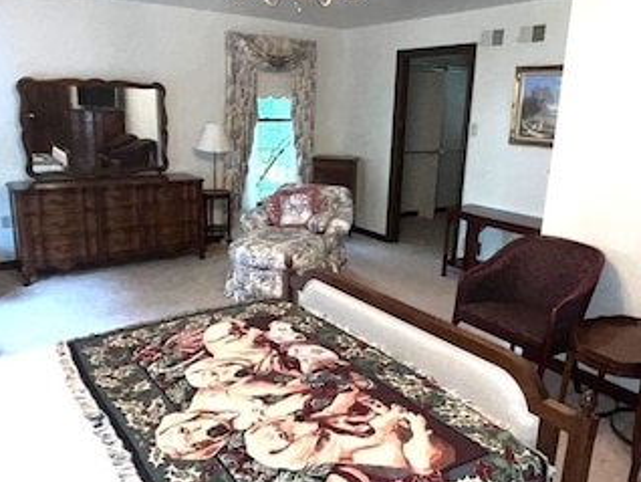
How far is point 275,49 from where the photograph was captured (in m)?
5.55

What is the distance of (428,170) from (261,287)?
154 inches

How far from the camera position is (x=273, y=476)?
127cm

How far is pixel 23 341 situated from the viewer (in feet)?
10.8

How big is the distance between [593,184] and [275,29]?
386cm

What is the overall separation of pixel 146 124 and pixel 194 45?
0.93 meters

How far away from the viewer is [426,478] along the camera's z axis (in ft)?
4.20

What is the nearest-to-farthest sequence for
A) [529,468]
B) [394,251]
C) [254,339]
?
[529,468] < [254,339] < [394,251]

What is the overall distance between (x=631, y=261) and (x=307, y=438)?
224 cm

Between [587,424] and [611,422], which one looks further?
[611,422]

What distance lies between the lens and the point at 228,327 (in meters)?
2.08

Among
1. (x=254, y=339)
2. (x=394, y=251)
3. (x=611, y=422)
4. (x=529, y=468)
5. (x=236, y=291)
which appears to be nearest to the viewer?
(x=529, y=468)

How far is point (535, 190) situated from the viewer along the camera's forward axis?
4498mm

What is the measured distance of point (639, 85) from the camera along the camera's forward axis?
8.72ft

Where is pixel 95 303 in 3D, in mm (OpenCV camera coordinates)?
(-1680, 465, 3946)

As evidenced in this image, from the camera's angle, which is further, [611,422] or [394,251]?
[394,251]

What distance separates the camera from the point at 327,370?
1780 millimetres

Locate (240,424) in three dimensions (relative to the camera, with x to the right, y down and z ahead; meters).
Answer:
(-0.22, 0.51, 1.48)

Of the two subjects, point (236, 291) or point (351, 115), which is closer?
point (236, 291)

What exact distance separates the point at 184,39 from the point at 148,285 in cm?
247

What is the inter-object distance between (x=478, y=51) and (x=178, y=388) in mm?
4294

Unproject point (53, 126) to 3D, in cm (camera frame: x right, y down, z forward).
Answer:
(-235, -101, 461)

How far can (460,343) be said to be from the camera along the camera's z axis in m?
1.85
